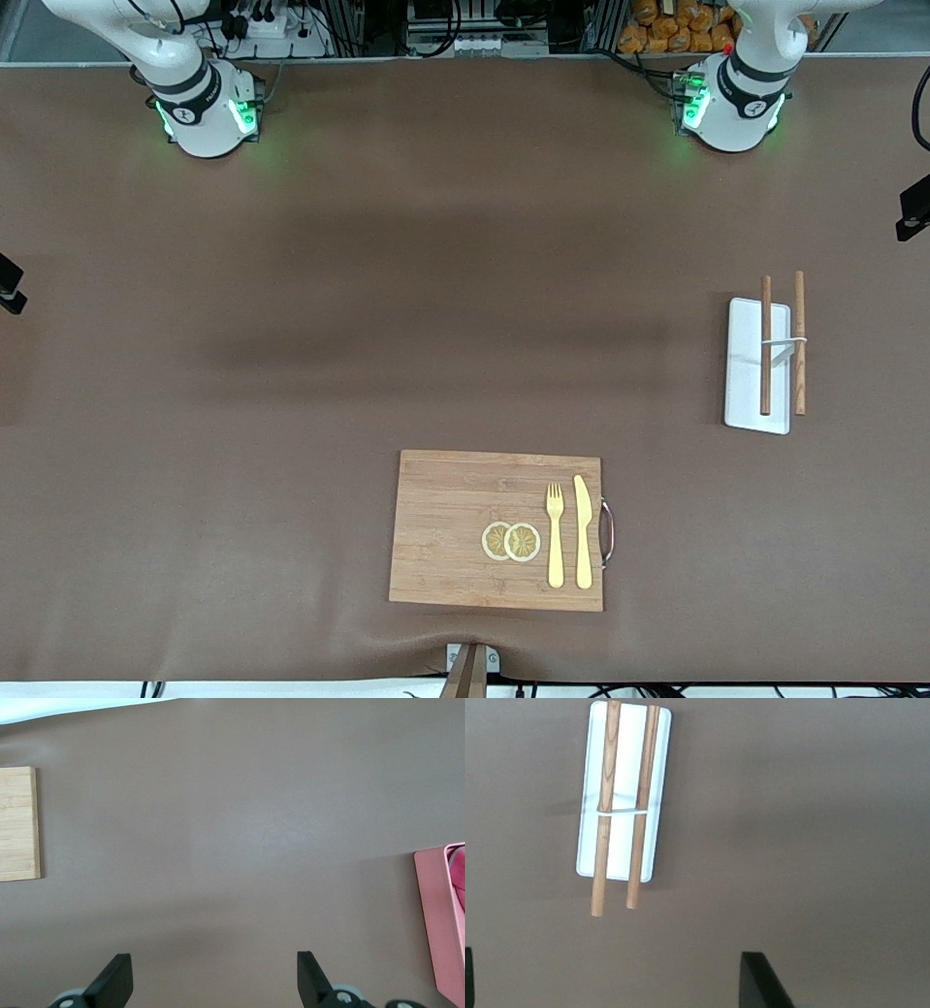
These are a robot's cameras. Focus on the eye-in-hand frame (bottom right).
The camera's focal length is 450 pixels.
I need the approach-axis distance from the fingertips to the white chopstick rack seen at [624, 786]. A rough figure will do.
Around 15 inches forward.
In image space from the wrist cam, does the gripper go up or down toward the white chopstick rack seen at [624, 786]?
The answer is up.
